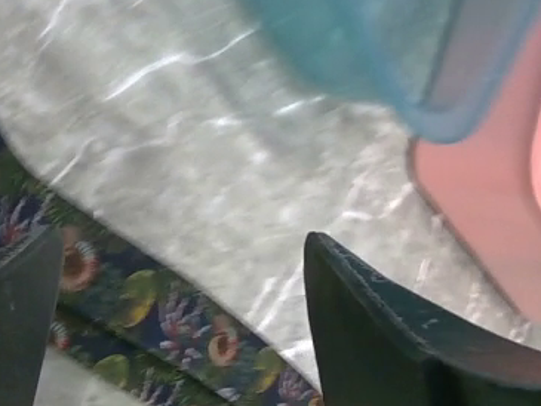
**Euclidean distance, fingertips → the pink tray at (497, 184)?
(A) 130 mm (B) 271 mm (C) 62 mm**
B

